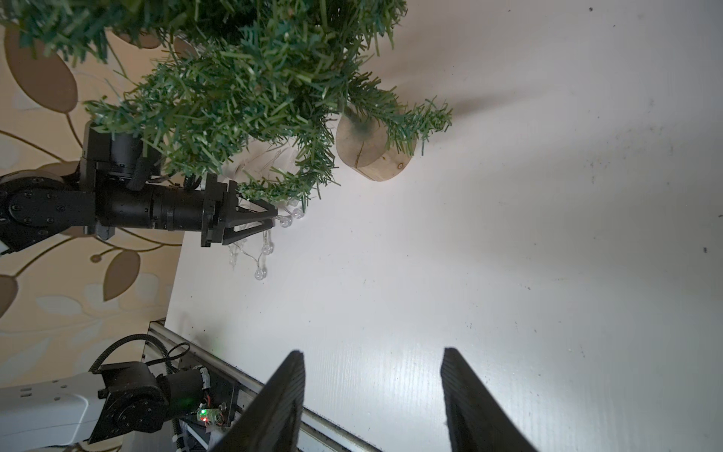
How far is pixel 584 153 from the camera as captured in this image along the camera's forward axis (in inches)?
8.98

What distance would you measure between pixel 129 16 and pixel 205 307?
518mm

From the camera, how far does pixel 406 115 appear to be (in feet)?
0.73

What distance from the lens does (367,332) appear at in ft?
1.01

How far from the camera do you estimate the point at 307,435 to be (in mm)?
323

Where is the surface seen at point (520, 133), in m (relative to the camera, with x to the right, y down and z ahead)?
(0.157, -0.084, 0.260)

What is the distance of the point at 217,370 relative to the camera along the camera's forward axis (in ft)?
1.47

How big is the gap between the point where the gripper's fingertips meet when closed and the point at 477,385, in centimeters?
4.1

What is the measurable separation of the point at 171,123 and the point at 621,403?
1.151 feet

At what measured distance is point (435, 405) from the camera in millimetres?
75

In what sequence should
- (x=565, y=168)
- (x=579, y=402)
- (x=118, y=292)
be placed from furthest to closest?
(x=118, y=292) > (x=565, y=168) > (x=579, y=402)

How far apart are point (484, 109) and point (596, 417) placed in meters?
0.28

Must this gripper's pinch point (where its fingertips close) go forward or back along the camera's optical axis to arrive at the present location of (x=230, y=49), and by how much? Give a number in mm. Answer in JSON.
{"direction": "forward", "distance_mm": 34}

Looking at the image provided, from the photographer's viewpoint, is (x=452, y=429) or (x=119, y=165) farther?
(x=119, y=165)

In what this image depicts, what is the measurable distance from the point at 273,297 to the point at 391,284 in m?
0.21

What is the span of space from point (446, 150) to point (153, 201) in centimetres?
38.8

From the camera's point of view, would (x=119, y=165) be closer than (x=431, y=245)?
No

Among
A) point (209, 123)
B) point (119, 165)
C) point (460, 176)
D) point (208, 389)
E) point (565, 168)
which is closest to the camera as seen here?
point (209, 123)

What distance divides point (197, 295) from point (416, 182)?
1.698 ft

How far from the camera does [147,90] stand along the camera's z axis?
0.15 metres

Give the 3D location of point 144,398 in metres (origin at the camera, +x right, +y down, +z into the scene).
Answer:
(-0.329, 0.243, 0.372)

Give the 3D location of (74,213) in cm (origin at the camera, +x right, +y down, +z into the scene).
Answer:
(-33.9, -0.8, 29.2)

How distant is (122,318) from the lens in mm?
621

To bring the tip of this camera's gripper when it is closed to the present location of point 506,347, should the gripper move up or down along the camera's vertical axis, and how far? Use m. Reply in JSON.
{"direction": "down", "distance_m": 0.057}

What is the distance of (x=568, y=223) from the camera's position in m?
0.22

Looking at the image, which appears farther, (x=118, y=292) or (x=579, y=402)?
(x=118, y=292)

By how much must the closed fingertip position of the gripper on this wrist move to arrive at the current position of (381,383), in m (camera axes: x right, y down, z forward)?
(0.016, 0.120, 0.190)
